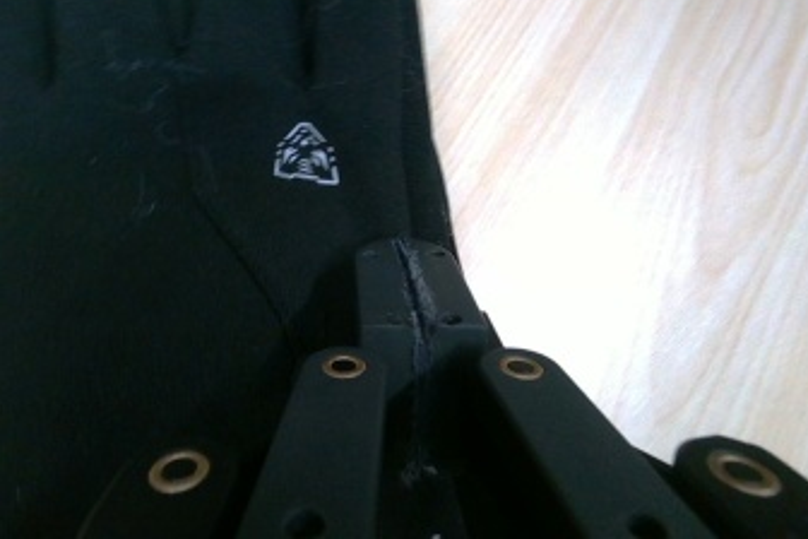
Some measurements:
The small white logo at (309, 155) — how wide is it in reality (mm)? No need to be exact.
12 millimeters
